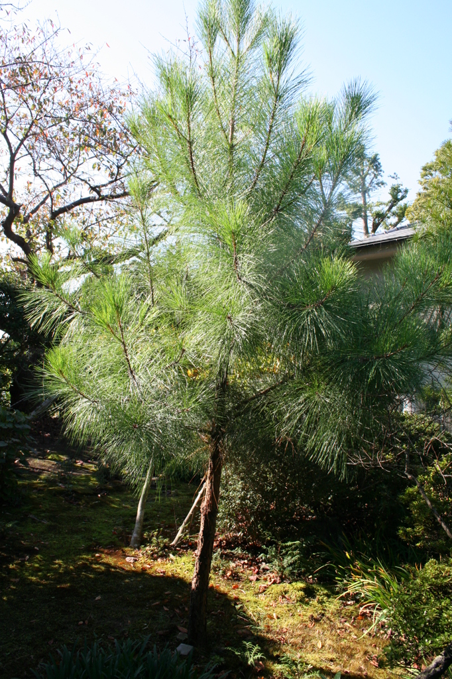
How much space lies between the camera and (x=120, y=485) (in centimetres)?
823

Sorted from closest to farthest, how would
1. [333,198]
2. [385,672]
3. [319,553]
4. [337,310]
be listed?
[337,310], [333,198], [385,672], [319,553]

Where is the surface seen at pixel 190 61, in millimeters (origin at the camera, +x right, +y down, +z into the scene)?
(-250, -1953, 3201)

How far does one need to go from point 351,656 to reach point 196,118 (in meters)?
4.43

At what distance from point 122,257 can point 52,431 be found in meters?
8.06

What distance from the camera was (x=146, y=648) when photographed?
379 cm

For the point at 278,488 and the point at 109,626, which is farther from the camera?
the point at 278,488

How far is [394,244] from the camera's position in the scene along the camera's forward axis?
7461mm

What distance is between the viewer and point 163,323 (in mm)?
3117

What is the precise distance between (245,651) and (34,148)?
893 centimetres

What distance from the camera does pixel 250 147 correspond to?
3.23 meters

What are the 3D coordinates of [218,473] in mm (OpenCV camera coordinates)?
(-64, 1128, 3820)

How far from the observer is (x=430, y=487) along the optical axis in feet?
15.0

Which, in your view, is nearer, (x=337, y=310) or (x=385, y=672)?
(x=337, y=310)

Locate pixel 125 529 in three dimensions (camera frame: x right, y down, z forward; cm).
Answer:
(-142, 268, 642)

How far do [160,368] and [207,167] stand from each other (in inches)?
57.3

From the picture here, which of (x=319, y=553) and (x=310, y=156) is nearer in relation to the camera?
(x=310, y=156)

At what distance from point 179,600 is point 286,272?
3.70 m

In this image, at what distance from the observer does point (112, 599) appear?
4566 mm

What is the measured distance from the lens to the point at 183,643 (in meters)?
3.71

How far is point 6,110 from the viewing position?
815 cm

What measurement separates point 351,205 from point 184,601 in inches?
162

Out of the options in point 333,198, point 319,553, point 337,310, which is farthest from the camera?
point 319,553
